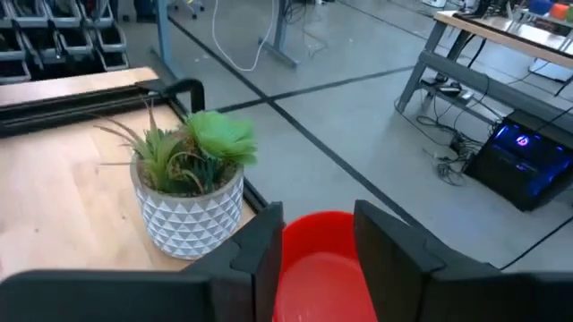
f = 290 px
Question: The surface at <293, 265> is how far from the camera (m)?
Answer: 0.23 metres.

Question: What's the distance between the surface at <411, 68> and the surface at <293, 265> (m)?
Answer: 3.65 metres.

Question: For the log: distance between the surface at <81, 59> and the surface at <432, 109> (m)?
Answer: 2.72 metres.

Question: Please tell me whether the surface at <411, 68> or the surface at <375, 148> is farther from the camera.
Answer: The surface at <411, 68>.

